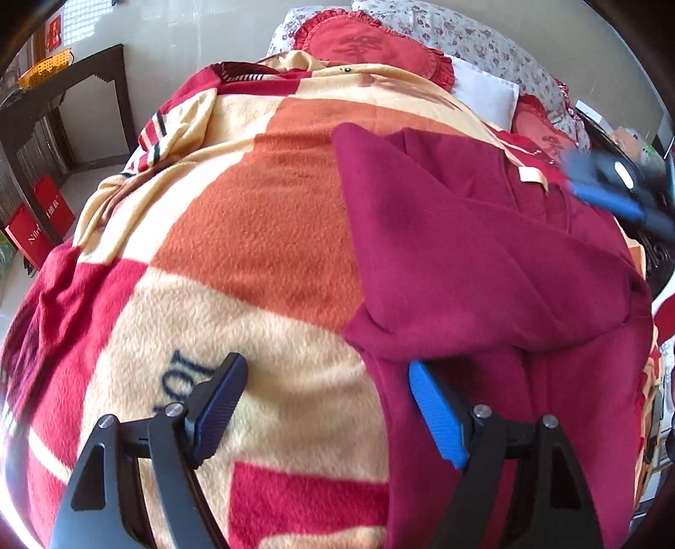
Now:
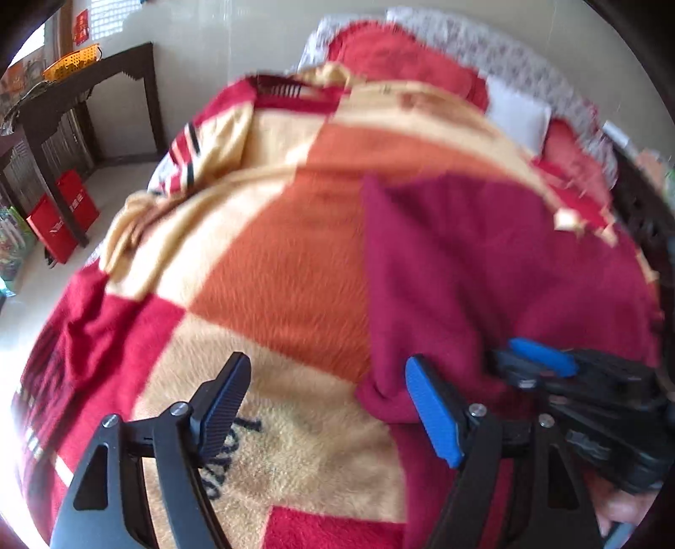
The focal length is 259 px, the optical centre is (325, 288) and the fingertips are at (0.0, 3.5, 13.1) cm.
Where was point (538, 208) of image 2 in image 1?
[500, 161]
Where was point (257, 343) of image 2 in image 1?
[212, 288]
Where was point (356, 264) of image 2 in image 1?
[308, 213]
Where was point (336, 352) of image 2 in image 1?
[290, 294]
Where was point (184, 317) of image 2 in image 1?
[145, 272]
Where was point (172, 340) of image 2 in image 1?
[134, 293]
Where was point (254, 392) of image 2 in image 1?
[211, 337]
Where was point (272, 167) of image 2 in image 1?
[233, 140]
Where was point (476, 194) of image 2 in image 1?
[435, 147]
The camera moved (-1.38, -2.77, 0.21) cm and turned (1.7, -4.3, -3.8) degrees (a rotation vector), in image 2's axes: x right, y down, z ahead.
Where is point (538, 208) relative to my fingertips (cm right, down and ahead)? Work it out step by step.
Match in image 1: (500, 161)
Lens distortion: too large to triangulate
Depth by eye ≈ 17.1 cm
Right of the camera ≈ 19.7 cm
Down from the camera ≈ -7.4 cm
Offset = (right, down, depth) - fingertips = (19.7, -7.4, 17.1) - (0.0, 3.5, 13.1) = (19.7, -10.9, 4.0) cm
Between the fingers? no
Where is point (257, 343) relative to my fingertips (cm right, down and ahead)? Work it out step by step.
Match in image 1: (212, 288)
Lens distortion: small
Corrected for the turn = (212, 288) rotated by (-1.7, 4.3, 3.8) degrees = (234, 289)
Parallax in y = 289 - 343 = -54 px
Pixels from centre = 289 - 288 = 1 px
Depth = (focal length · move down - pixels from centre · move ahead) / parallax = (259 · (-2.77) - 1 · 0.21) / (-54) = (-717.43 - 0.21) / (-54) = -717.64 / (-54) = 13.3 cm
Right of the camera ≈ -3.7 cm
Down from the camera ≈ 2.9 cm
Offset = (right, down, depth) - fingertips = (-3.7, 2.9, 13.3) - (0.0, 3.5, 13.1) = (-3.7, -0.6, 0.2) cm
Between the fingers? maybe
